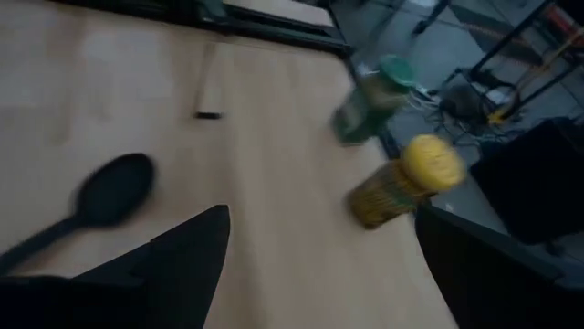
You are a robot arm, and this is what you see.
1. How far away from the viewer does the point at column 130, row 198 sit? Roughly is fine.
Looks like 36cm.
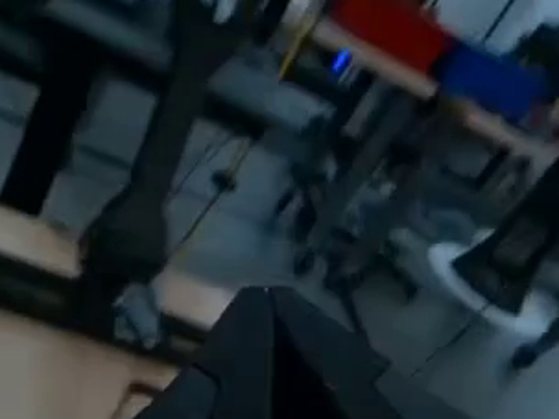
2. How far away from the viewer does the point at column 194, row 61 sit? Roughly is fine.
Looks like 61cm.
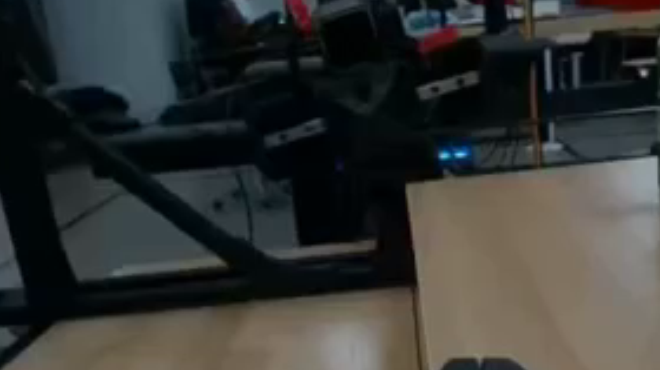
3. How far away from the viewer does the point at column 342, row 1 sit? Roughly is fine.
Looks like 62cm.
